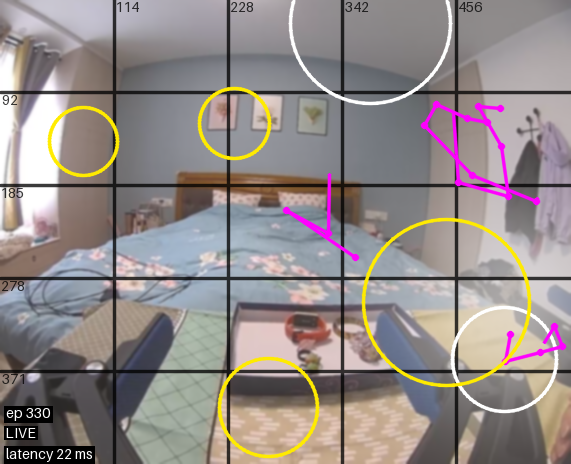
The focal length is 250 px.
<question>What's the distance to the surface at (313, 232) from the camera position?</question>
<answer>6.0 ft</answer>
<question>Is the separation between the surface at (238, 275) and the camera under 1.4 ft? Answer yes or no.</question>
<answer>no</answer>
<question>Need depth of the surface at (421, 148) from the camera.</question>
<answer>8.1 ft</answer>
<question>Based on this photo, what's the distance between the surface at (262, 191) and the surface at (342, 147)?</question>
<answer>3.0 ft</answer>
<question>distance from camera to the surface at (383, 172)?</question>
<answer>8.2 ft</answer>
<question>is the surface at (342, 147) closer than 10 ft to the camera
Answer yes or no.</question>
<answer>yes</answer>
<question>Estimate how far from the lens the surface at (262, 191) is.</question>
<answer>7.8 ft</answer>
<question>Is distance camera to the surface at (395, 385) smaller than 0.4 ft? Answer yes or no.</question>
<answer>no</answer>
